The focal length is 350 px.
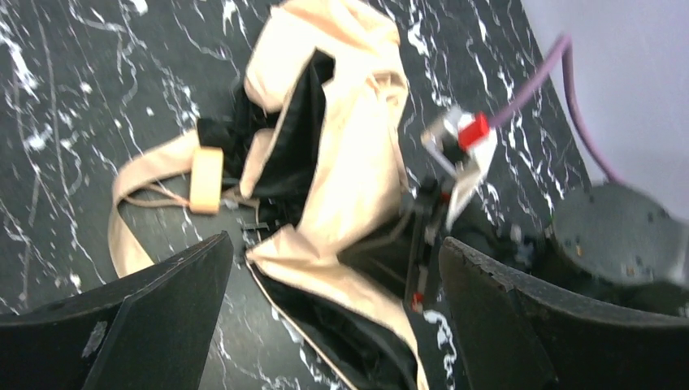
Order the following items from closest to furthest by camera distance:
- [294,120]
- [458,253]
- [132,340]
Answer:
[132,340]
[458,253]
[294,120]

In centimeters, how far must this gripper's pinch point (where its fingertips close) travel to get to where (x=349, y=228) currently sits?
12.9

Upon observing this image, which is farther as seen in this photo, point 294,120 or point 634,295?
point 294,120

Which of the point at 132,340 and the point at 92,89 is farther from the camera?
the point at 92,89

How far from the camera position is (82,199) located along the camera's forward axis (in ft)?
0.894

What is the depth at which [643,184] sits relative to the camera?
530mm

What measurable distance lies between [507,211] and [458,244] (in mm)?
392

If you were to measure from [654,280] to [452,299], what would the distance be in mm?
113

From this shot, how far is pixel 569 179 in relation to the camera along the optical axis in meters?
0.539

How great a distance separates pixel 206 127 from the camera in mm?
309

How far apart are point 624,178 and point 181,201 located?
2.084 ft

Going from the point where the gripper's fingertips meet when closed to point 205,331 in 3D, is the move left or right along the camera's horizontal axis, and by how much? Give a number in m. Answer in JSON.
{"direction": "left", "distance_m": 0.043}

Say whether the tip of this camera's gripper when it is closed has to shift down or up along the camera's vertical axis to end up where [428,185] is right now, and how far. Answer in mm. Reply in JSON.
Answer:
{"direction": "up", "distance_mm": 28}

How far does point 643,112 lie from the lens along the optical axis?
492mm

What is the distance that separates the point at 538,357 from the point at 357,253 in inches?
9.37

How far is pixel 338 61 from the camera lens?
0.256 m

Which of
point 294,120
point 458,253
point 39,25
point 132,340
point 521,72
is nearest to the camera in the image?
point 132,340

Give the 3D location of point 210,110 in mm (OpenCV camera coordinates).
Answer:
(-118, -81, 322)

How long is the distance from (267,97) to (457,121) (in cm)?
13.6

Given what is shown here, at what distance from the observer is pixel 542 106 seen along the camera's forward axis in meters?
0.532

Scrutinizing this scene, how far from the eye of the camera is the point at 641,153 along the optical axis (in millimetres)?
513

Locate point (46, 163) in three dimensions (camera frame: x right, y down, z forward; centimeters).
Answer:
(-22.3, -2.7, 26.5)

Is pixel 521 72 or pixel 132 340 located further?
pixel 521 72

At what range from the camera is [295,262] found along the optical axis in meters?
0.295

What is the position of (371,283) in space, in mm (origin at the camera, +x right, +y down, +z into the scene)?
(30, 76, 317)

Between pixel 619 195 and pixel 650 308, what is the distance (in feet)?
0.201

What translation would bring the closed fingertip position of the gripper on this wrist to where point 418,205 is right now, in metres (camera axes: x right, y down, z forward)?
(0.062, -0.012, 0.108)
